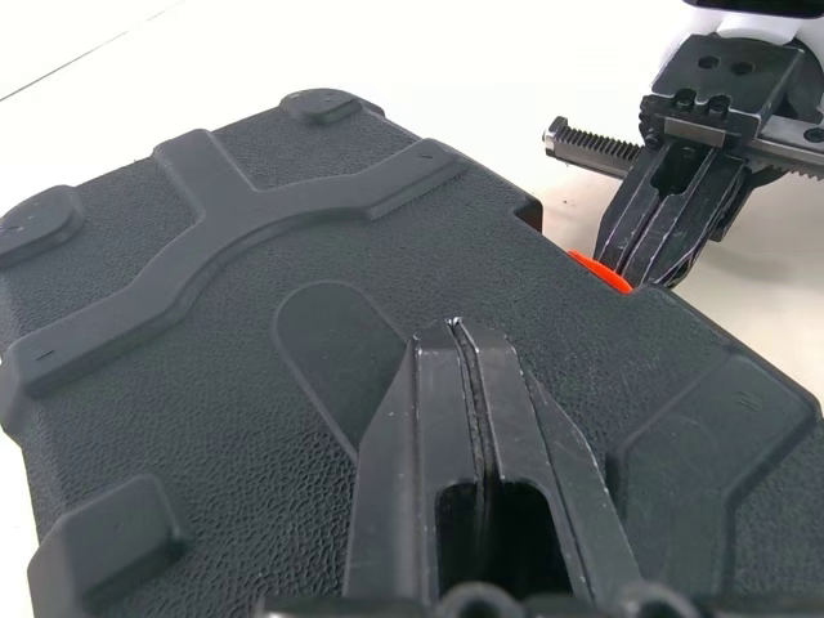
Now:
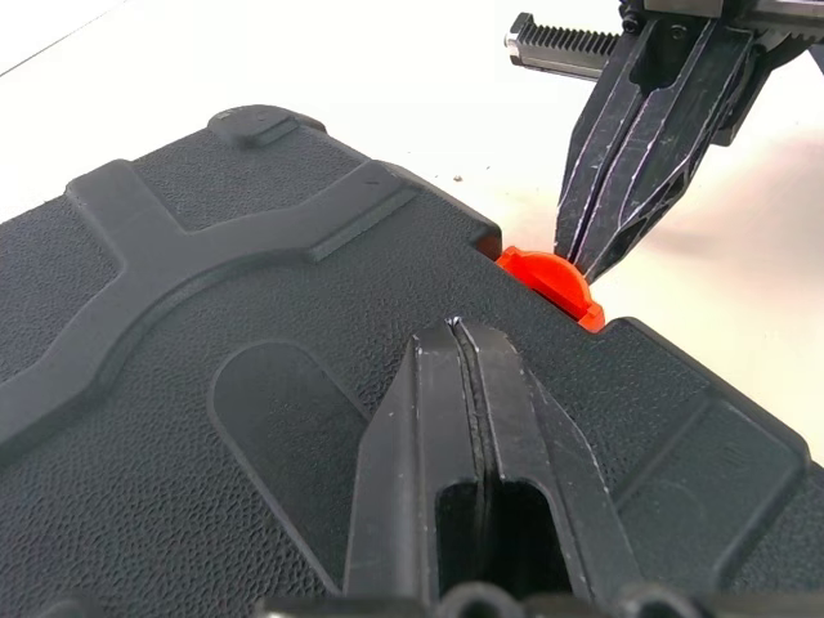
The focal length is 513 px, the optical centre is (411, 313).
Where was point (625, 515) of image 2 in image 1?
[641, 452]
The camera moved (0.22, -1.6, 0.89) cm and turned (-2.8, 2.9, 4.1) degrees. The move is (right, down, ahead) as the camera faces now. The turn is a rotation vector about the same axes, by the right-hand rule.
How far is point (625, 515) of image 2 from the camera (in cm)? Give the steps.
In image 1: (641, 452)
Lens distortion: small
With the camera's turn undone = (641, 452) rotated by (2.8, -2.9, -4.1) degrees = (616, 408)
Shift in y = 408 - 515 = -107 px
Pixels from centre = 408 - 313 = 95 px
Depth = (focal length × move down - pixels from centre × move ahead) / shift = (513 × (-1.6) - 95 × 0.89) / (-107) = (-820.8 - 84.55) / (-107) = -905.35 / (-107) = 8.5 cm
